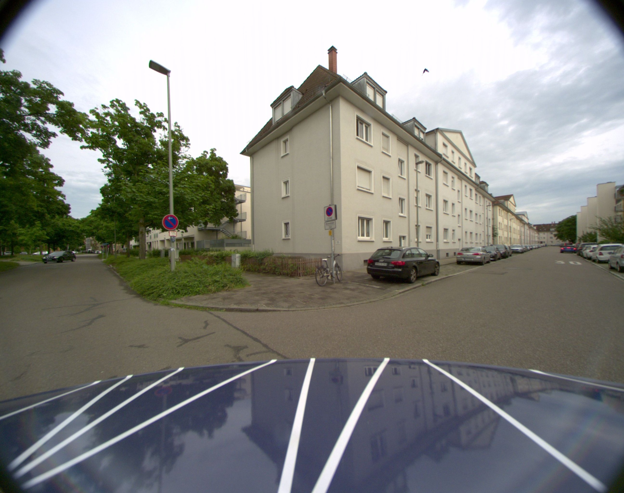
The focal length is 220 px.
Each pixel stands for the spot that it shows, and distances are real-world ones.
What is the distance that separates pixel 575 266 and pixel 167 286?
26.1 metres

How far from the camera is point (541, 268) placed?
1498 centimetres

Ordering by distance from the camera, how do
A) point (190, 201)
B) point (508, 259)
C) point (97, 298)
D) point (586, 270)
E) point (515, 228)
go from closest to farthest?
point (97, 298), point (190, 201), point (586, 270), point (508, 259), point (515, 228)

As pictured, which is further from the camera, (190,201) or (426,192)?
(426,192)

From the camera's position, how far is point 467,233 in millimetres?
29484

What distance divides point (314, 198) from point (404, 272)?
21.9 ft

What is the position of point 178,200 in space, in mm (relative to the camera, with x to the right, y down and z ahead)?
(-6375, -2299, 10354)

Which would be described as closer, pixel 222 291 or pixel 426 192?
pixel 222 291

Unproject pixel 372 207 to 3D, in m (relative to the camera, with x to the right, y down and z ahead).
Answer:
(3.84, -2.68, 14.15)

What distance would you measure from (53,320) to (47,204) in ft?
96.0

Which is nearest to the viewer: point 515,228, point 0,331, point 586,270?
point 0,331

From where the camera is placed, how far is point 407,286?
849 centimetres

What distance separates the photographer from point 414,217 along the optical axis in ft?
60.3

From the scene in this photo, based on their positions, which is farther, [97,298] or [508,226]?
[508,226]

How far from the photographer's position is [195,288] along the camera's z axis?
7.38 metres

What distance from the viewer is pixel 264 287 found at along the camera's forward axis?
8824mm

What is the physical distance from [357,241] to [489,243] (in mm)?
39924

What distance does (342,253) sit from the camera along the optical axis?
39.8 feet

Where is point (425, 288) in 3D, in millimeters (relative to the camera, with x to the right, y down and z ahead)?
(4289, 1524, 8381)

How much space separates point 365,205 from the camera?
13.6 meters

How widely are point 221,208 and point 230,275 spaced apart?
13.9 m

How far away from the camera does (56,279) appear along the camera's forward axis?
13.3 metres

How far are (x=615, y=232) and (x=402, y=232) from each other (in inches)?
2162
